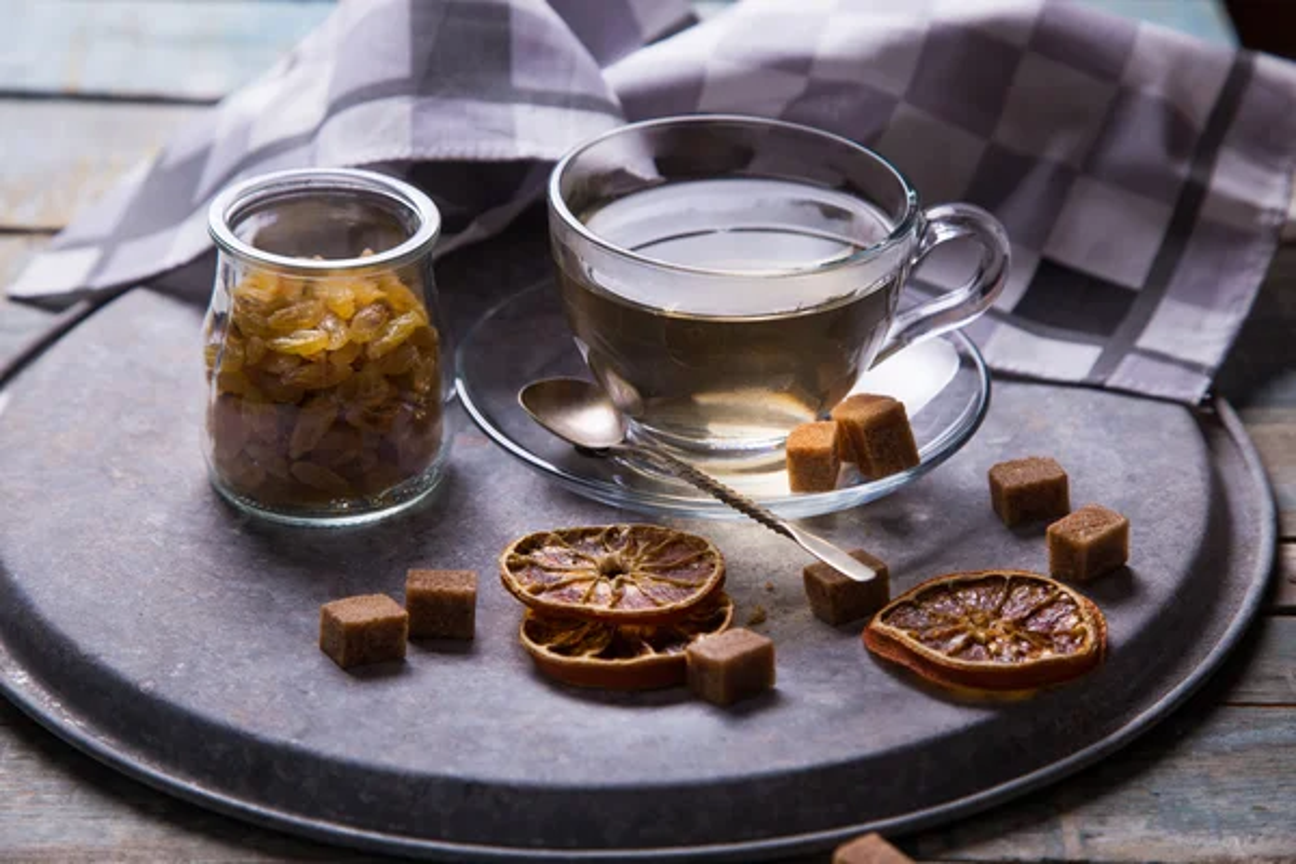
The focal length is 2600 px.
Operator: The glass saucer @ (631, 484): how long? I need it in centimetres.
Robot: roughly 13.9 cm
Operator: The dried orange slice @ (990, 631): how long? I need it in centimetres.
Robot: roughly 5.6 cm
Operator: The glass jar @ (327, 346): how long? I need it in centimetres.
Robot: roughly 8.8 cm
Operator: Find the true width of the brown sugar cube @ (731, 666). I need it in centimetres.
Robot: roughly 1.6 cm
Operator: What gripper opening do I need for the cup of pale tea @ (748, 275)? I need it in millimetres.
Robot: roughly 87 mm
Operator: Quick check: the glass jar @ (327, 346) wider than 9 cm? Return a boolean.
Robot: false
